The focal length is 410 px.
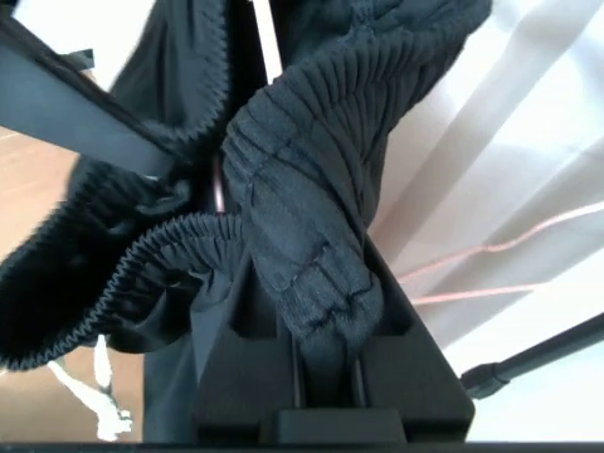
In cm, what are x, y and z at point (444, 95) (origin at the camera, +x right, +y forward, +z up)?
(22.5, 65.8, 20.8)

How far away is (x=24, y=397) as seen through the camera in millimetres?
1000

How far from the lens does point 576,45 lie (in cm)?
49.3

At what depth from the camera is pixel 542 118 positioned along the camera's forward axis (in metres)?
0.560

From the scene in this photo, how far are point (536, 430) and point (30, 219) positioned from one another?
148.9 cm

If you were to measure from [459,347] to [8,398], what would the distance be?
109.9 centimetres

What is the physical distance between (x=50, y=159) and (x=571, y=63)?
1.579 meters

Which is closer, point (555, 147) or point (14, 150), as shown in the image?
point (555, 147)

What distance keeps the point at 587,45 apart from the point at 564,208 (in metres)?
0.221

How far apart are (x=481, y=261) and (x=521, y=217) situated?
12.9 cm

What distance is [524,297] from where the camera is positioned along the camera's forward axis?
0.670 meters

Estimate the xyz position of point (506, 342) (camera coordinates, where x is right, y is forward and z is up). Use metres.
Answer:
(0.376, 0.772, -0.215)

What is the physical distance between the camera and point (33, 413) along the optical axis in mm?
987

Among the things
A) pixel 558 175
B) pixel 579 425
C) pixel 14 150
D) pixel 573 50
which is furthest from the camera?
pixel 14 150

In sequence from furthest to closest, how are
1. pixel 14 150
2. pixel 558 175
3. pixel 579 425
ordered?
1. pixel 14 150
2. pixel 579 425
3. pixel 558 175

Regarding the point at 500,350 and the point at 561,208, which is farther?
the point at 500,350

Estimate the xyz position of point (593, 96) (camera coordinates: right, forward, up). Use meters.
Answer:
(0.352, 0.512, 0.158)

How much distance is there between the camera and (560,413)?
75.3 cm

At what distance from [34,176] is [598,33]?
1.579 meters

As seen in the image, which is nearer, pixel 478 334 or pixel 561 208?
pixel 561 208

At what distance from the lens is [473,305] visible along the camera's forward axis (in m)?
0.785

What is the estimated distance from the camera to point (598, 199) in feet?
1.836

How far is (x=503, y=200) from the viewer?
674 millimetres
